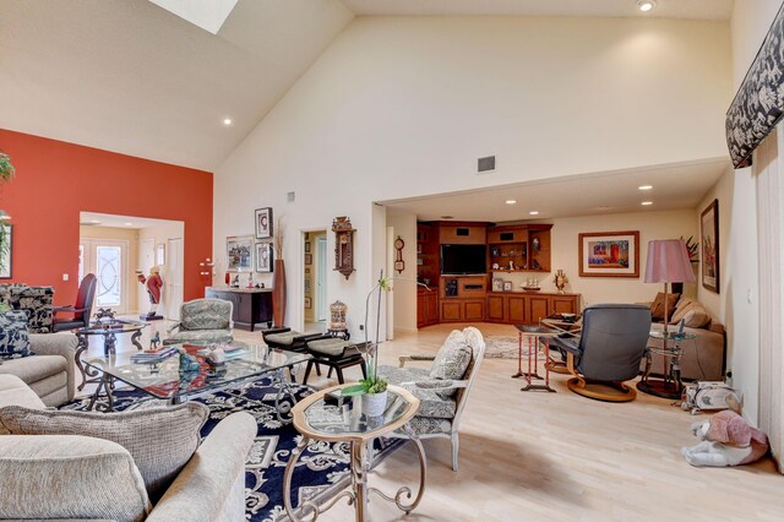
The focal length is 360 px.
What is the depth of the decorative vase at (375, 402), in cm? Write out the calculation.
Opposite edges: (374, 392), (374, 417)
True size: about 12.3 cm
Size in pixels = 417 - 392 = 25 px
Distance = focal length * true size / size in pixels = 360 * 12.3 / 25 = 177.1 cm
